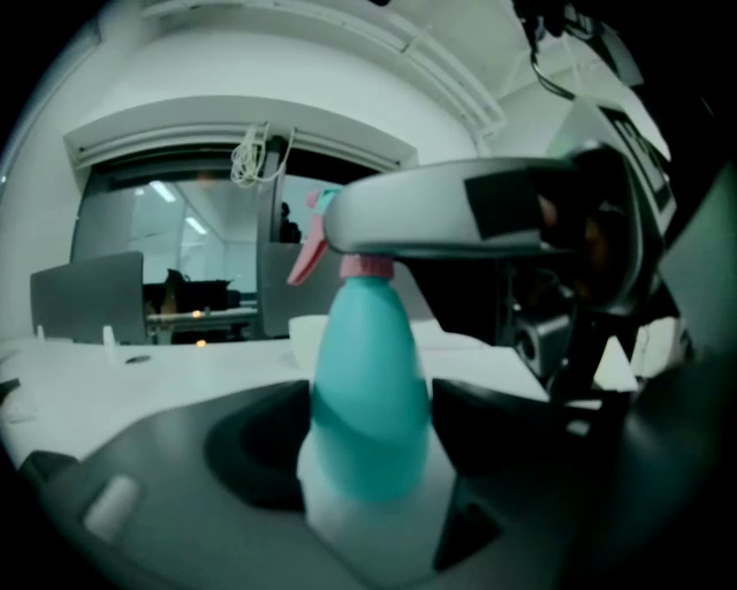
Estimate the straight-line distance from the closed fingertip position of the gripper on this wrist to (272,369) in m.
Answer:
0.239

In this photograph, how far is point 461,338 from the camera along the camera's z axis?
15.63 inches

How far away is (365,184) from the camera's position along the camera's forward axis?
0.068 metres

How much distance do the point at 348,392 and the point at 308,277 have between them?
0.408m

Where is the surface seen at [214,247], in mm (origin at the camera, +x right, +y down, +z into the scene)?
(-947, -298, 824)

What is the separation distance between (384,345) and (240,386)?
24.9 cm

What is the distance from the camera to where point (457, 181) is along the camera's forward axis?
0.052 metres

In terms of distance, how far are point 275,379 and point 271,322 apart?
213mm

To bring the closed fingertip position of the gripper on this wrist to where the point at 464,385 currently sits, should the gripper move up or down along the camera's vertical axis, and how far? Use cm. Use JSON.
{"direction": "up", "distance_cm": 2.0}

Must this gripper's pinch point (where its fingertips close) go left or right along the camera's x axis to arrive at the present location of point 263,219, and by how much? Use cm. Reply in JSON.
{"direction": "left", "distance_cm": 50.4}

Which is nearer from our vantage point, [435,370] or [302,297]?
[435,370]

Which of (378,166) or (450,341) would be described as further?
(378,166)

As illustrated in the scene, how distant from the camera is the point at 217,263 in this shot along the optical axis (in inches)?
33.17

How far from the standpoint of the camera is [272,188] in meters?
0.698

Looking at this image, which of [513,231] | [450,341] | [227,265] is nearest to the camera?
[513,231]

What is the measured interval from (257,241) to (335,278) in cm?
50.1

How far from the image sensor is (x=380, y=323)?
0.076 metres

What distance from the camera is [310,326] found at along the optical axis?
24.3cm

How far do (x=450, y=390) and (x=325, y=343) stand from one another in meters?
0.060

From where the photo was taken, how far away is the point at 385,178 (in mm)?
64

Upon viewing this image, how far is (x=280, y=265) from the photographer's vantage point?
40.4 centimetres

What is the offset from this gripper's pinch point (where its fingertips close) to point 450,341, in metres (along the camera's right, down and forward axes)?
(0.183, 0.055, 0.272)

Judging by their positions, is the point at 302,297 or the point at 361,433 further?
the point at 302,297

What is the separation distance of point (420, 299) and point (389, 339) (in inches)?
22.51

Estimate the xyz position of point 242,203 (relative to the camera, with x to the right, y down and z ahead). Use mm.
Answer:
(-781, -567, 841)

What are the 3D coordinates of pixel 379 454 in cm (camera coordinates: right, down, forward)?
(0.4, 7.4, 6.4)

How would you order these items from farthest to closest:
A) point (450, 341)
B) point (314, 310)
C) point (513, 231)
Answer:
point (314, 310) → point (450, 341) → point (513, 231)
